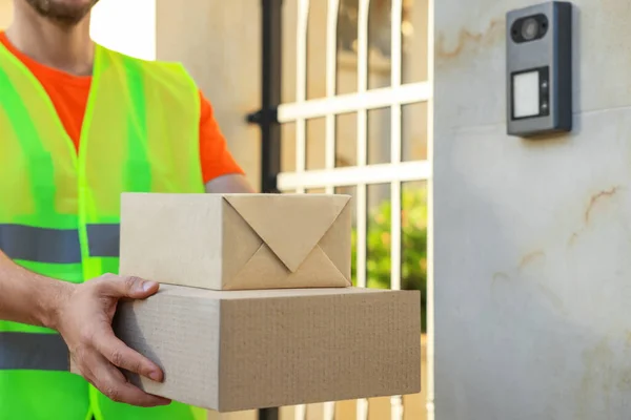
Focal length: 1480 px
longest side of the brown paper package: 0.24 m
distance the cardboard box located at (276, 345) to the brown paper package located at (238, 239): 0.12 m
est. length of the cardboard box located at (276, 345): 0.30 m
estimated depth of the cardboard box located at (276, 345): 1.46 m
